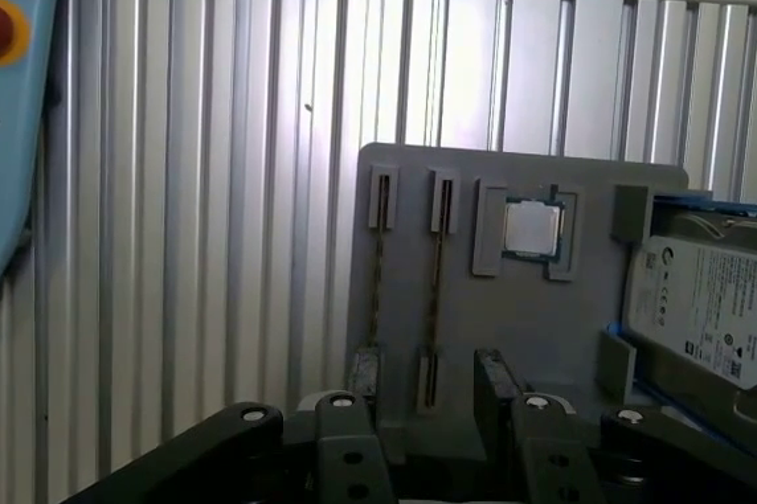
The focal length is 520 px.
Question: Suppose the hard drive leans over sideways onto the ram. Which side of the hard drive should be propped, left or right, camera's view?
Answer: left

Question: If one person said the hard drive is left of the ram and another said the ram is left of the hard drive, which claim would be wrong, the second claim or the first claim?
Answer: the first claim

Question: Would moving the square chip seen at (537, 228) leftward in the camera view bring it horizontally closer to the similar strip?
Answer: yes

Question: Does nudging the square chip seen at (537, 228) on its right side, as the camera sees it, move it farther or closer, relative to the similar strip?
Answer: closer

